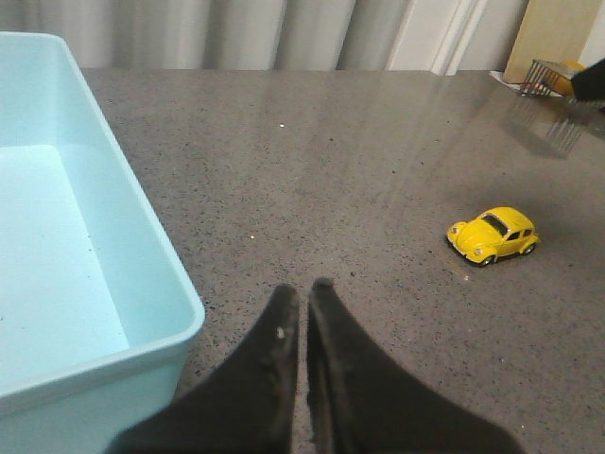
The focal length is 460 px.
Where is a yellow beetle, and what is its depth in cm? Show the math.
Location: (501, 232)
Opposite edges: (453, 246), (533, 225)
Size in the image = √((533 − 453)² + (246 − 225)²) = 83 px
True size ≈ 8.4 cm
Depth = focal length × true size / size in the image = 460 × 8.4 / 83 = 46.6 cm
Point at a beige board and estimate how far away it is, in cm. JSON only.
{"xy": [555, 26], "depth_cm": 92.1}
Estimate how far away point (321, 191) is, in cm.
48.5
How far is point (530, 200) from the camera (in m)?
0.60
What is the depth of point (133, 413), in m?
0.22
